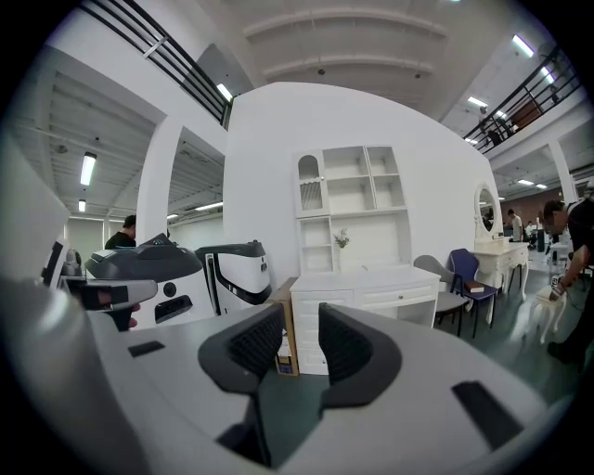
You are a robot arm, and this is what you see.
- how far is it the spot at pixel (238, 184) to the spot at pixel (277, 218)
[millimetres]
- 717 mm
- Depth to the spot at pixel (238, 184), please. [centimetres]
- 163.0 cm
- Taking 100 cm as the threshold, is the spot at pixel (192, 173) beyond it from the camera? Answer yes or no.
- yes
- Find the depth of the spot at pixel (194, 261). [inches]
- 21.0 in
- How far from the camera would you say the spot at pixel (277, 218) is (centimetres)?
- 151.1 cm
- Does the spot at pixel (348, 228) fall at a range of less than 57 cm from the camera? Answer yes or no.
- no
